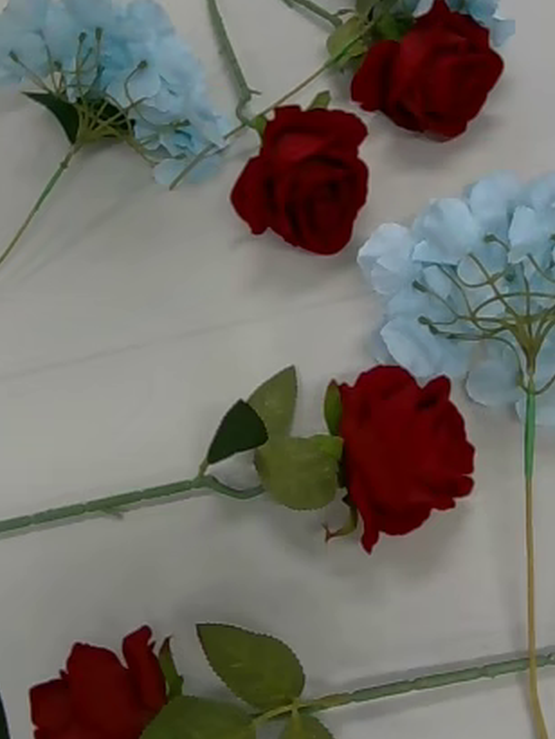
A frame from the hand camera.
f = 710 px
What's the camera depth reading for the spot at 548,723 in cm? Reply in plain English.
Seen from the camera, the spot at 548,723 lies at a depth of 33.7 centimetres.
Looking at this photo, is the spot at 128,191 or the spot at 218,478 farther from where the picture was taken? Reply in plain English.
Between the spot at 128,191 and the spot at 218,478, the more distant from the lens is the spot at 128,191.
Find the depth of the spot at 118,249. (Unit: cm) Reply in plain English.
The spot at 118,249 sits 49.0 centimetres from the camera.
Taking depth into account, what's the distance between the spot at 128,191 and the spot at 118,249 in cm? Reply in plain English.
The estimated distance from the spot at 118,249 to the spot at 128,191 is 5.0 centimetres.
Distance from the spot at 377,736 to the spot at 218,478 in cm? Reply in plain English.
The actual distance between the spot at 218,478 and the spot at 377,736 is close to 15.7 centimetres.
From this vantage point, how far off is the spot at 377,736 in cm? Reply in plain English.
Relative to the camera, the spot at 377,736 sits at a depth of 34.7 centimetres.
